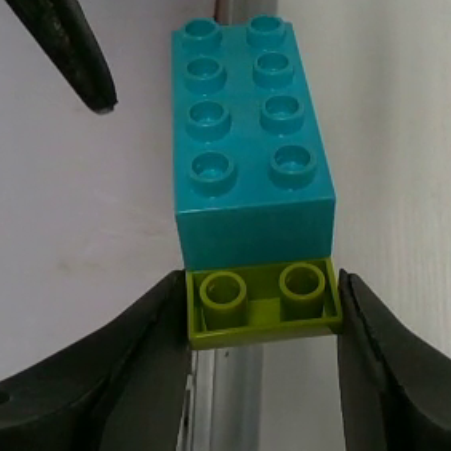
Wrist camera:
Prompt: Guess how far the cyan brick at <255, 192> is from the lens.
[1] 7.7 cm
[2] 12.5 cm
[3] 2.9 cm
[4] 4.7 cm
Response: [2] 12.5 cm

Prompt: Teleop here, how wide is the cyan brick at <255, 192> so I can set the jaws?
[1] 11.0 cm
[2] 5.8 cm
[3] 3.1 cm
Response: [3] 3.1 cm

